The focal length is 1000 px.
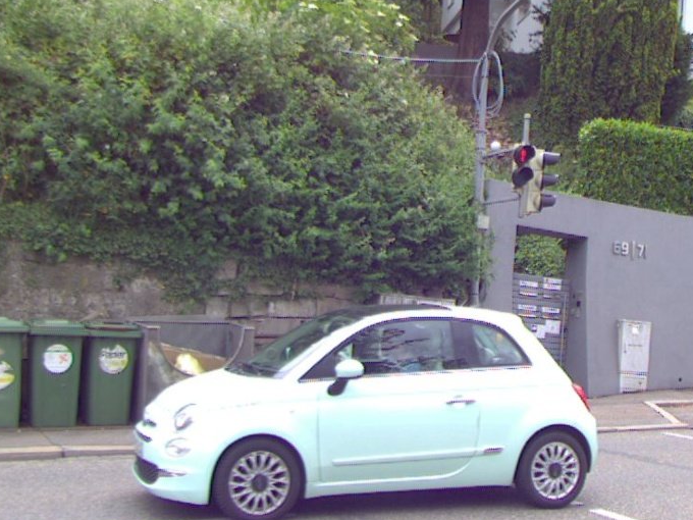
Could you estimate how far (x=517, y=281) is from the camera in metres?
16.4

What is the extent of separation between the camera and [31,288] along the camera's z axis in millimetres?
11042

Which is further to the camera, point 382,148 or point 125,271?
point 382,148

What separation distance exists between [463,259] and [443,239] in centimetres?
39

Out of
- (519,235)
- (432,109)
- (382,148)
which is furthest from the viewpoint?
(519,235)

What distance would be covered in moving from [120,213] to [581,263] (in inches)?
322

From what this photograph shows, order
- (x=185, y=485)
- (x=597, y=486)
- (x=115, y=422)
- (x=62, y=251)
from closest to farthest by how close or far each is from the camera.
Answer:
(x=185, y=485) < (x=597, y=486) < (x=115, y=422) < (x=62, y=251)

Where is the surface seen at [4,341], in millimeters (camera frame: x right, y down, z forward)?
(-3359, 776, 10085)

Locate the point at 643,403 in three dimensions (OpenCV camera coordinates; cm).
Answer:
(422, 196, 1395)

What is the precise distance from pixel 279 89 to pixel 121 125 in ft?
6.65

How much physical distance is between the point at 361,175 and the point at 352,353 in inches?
230

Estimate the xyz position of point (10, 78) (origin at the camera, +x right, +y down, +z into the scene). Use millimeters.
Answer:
(-3734, -1941, 11607)

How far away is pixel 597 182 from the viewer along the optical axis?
17.4 m

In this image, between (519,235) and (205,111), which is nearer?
(205,111)

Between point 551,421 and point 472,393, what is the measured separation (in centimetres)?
63

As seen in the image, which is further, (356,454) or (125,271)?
(125,271)

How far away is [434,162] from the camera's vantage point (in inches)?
581

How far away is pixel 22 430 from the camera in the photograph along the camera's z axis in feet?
31.9

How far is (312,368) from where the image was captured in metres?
7.01

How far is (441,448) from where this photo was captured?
23.5 feet

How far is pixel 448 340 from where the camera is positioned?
764 centimetres

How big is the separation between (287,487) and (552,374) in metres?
2.24

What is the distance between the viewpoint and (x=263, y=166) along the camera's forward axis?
1231 centimetres
